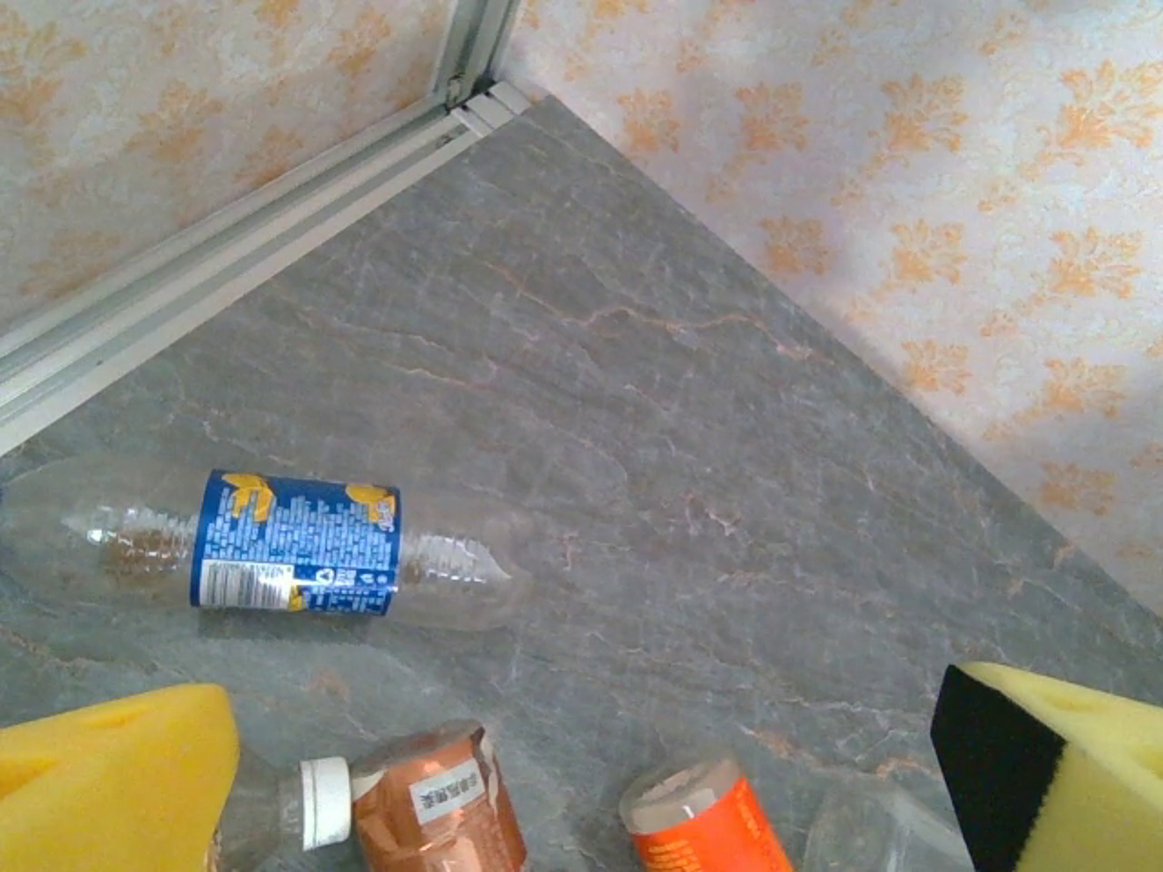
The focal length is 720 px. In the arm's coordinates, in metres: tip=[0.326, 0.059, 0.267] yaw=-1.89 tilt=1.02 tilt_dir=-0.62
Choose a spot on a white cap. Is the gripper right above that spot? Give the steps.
White cap: pixel (324, 776)
Spot straight below the gripper: (341, 783)
Error right in the image ≈ -0.006 m
Error up in the image ≈ 0.002 m
Image right, in the arm's axes = (cos(yaw), sin(yaw)) = (cos(-1.89), sin(-1.89)) = (-0.314, -0.949)
Image up, in the arm's axes = (-sin(yaw), cos(yaw)) = (0.949, -0.314)
Move = error right * image right + error up * image up = -0.006 * (-0.314, -0.949) + 0.002 * (0.949, -0.314) = (0.004, 0.005) m
Target = tip + move = (0.326, 0.059) + (0.004, 0.005) = (0.330, 0.064) m
Distance to move = sqrt(0.004^2 + 0.005^2) = 0.006 m
Lined up (within 0.02 m)? 0.006 < 0.02, so yes
